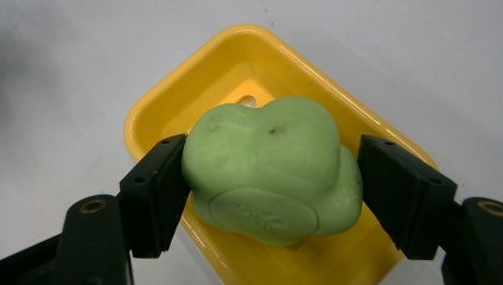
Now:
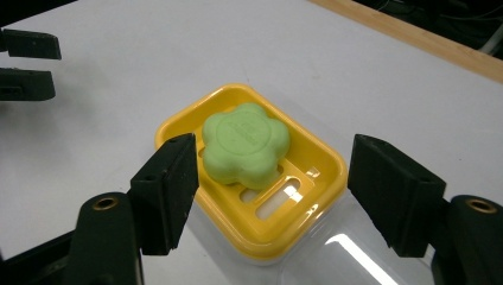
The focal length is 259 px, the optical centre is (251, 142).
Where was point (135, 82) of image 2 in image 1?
[108, 29]
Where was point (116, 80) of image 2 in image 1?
[83, 27]
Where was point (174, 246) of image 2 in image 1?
on the gripper
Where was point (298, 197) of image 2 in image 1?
hidden
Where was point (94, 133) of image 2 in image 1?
[61, 112]
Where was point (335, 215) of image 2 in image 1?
hidden
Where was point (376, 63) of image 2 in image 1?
out of view
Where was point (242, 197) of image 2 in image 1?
hidden
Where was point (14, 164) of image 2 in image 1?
out of view
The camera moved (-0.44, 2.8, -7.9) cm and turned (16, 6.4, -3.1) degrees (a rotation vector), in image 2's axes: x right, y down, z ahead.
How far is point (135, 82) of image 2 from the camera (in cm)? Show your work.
Same point in image 1: (108, 29)
Lens distortion: small
Without the rotation = (108, 29) rotated by (-16, -6.4, 3.1) degrees = (86, 95)
Shift in x = 86 - 135 = -49 px
Pixels from centre = 86 - 251 = -165 px
Depth = (focal length * move right - pixels from centre * move ahead) / shift = (259 * (-0.44) - (-165) * (-7.9)) / (-49) = (-113.96 - 1303.5) / (-49) = -1417.46 / (-49) = 28.9 cm
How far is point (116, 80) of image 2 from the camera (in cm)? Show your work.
Same point in image 1: (83, 27)
Lens distortion: small
Without the rotation = (83, 27) rotated by (-16, -6.4, 3.1) degrees = (61, 91)
Shift in x = 61 - 116 = -55 px
Pixels from centre = 61 - 251 = -190 px
Depth = (focal length * move right - pixels from centre * move ahead) / shift = (259 * (-0.44) - (-190) * (-7.9)) / (-55) = (-113.96 - 1501) / (-55) = -1614.96 / (-55) = 29.4 cm
